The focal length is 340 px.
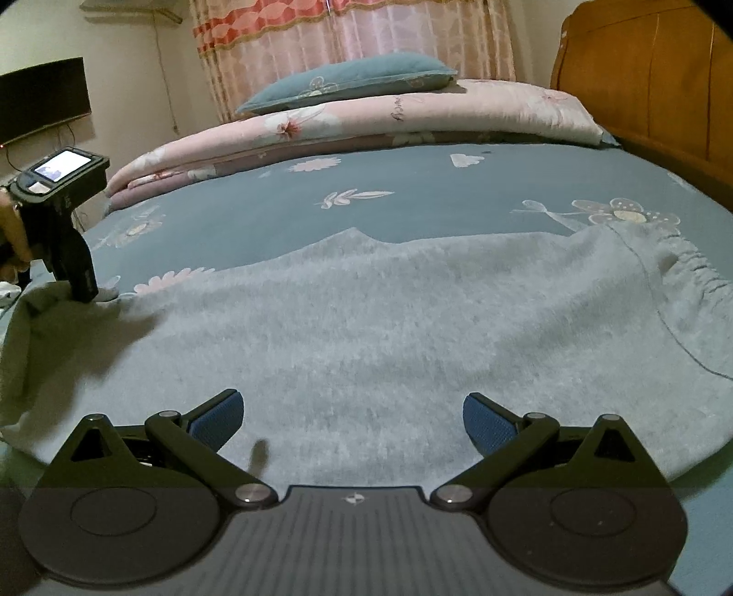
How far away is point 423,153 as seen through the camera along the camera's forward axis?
725mm

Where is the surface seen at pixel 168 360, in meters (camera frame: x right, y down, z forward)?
(-0.141, 0.034, 0.228)

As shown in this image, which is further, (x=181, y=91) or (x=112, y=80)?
(x=181, y=91)

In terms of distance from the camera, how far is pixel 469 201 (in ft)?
1.344

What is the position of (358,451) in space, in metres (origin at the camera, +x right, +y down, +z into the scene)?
(0.001, 0.061, 0.144)

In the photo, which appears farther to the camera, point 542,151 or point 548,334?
point 542,151

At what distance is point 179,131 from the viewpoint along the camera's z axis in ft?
7.300

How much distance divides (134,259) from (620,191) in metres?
0.809

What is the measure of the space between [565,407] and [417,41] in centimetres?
256.7

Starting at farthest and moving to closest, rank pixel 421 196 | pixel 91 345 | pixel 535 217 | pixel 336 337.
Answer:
1. pixel 421 196
2. pixel 535 217
3. pixel 91 345
4. pixel 336 337

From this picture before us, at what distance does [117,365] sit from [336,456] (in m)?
0.213

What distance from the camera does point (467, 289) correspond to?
21.8 cm

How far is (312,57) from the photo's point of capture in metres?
1.963

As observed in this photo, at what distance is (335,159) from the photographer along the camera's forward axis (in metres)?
0.832

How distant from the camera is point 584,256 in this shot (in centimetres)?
20.0

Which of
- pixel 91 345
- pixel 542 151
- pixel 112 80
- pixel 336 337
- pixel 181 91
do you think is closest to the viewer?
pixel 336 337

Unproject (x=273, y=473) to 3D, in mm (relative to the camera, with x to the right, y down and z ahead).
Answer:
(-38, 73, 142)

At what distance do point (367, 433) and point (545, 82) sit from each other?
2585mm

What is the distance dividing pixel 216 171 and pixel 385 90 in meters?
0.627

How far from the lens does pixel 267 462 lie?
0.148 metres

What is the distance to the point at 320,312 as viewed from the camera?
0.769 feet

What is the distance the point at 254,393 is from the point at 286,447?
1.81 inches

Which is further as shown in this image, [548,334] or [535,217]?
[535,217]
